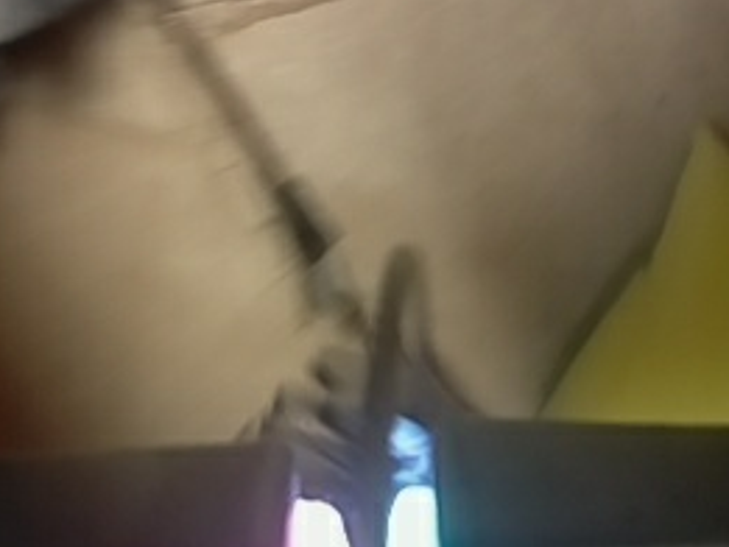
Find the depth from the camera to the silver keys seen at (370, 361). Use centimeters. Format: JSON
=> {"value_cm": 16.5}
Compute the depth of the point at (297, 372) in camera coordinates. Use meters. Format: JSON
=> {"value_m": 0.168}
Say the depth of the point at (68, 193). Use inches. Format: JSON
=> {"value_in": 6.4}
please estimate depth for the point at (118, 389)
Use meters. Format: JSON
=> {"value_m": 0.177}
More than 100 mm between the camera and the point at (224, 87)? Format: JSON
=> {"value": true}
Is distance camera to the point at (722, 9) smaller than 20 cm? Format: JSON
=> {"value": true}
